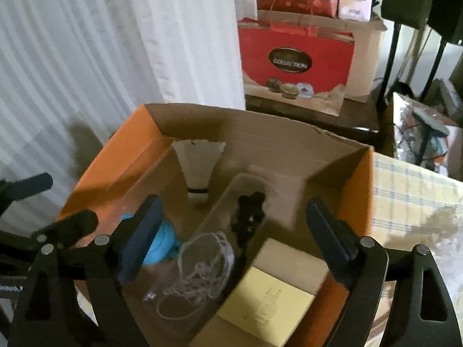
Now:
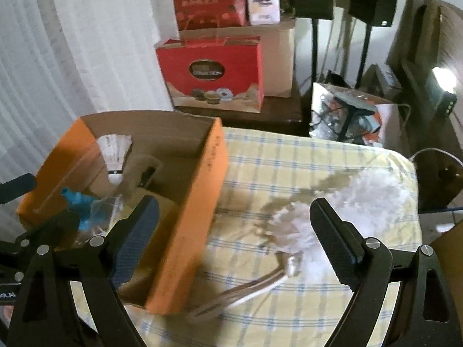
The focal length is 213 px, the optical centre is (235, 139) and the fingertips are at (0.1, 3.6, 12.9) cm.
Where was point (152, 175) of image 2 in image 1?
[262, 204]
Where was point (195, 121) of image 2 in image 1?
[333, 142]
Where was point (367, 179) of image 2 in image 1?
[459, 219]
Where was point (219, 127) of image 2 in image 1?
[373, 160]
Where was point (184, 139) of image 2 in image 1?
[309, 159]
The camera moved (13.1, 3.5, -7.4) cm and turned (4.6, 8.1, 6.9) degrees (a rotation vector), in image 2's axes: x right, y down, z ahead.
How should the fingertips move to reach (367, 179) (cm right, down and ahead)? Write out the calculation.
Match in image 1: (459, 219)
Lens distortion: too large to triangulate
Depth ≈ 22.8 cm
Right of the camera ≈ 16.7 cm
Down from the camera ≈ 5.1 cm
From the fingertips = (right, down, depth) - fingertips = (16.7, 5.1, 22.8) - (0.1, 3.6, 12.9) = (16.6, 1.5, 9.9) cm
Would closing now pinch that exact spot? no
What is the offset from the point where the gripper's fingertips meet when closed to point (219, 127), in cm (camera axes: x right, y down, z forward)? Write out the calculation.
Match in image 1: (373, 160)
Lens distortion: too large to triangulate
Depth ≈ 27.2 cm
Right of the camera = (x - centre x) × depth / focal length = (219 - 235) × 27.2 / 213 = -2.0 cm
Down from the camera = (y - centre y) × depth / focal length = (127 - 139) × 27.2 / 213 = -1.5 cm
From the fingertips = (right, down, depth) - fingertips = (-2.0, -1.5, 27.2) - (0.1, 3.6, 12.9) = (-2.1, -5.1, 14.3) cm
Would closing now pinch that exact spot? no
